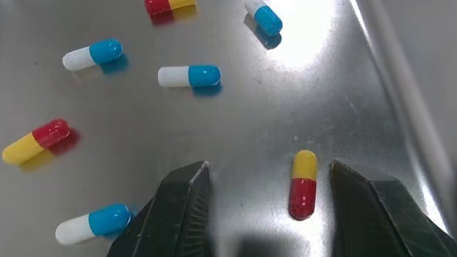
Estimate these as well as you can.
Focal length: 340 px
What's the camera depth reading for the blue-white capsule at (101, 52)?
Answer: Approximately 12.5 cm
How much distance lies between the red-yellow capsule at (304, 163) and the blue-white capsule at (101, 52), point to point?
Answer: Approximately 8.5 cm
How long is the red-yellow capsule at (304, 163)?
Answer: Approximately 2.1 cm
